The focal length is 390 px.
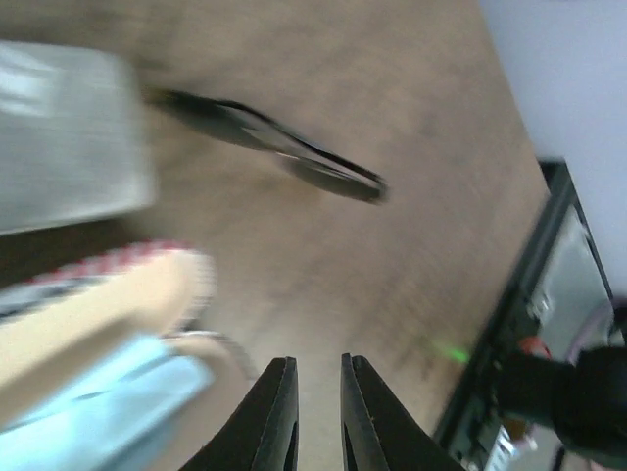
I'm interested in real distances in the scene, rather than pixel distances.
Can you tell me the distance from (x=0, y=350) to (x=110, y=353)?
0.038 m

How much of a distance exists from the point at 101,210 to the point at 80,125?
0.110 ft

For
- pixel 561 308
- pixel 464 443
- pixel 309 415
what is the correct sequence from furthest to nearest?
pixel 561 308, pixel 464 443, pixel 309 415

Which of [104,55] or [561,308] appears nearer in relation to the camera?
[104,55]

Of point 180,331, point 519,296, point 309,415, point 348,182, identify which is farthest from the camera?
point 519,296

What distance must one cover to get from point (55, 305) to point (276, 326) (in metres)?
0.130

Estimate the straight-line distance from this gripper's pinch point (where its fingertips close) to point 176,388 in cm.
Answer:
11.3

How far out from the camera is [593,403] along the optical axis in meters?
0.288

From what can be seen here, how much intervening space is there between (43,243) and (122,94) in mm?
75

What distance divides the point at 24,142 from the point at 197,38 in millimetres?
114

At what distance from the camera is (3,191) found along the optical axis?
13.3 cm

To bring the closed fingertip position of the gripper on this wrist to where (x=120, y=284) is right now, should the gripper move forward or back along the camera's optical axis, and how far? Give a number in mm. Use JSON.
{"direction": "forward", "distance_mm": 56}

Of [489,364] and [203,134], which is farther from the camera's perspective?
[489,364]

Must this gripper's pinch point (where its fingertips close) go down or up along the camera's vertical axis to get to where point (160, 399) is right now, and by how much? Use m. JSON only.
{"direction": "down", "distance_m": 0.039}

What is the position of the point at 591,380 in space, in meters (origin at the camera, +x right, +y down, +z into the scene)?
(0.217, 0.112, 0.300)

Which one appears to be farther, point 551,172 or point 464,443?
point 551,172

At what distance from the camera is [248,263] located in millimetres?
229

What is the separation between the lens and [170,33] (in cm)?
20.3

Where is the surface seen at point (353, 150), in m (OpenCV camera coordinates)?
(0.026, -0.065, 0.283)

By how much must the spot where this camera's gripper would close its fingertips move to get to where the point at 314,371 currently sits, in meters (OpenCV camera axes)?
(-0.002, 0.054, 0.163)

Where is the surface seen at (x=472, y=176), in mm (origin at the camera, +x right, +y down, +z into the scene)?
(155, -62, 381)

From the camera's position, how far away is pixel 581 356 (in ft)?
1.072

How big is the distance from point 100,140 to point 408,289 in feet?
0.806

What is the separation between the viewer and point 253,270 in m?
0.231

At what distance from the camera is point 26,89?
0.450ft

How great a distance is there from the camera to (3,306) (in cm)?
12.6

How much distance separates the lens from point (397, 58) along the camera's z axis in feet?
1.033
